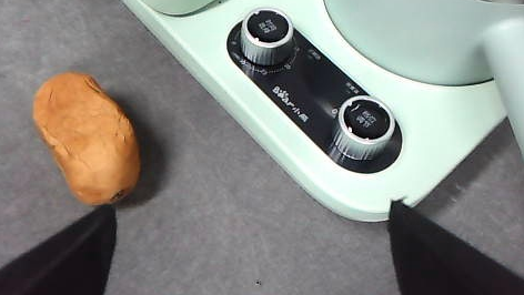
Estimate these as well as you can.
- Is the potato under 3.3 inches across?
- yes
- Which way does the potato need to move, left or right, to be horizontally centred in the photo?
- right
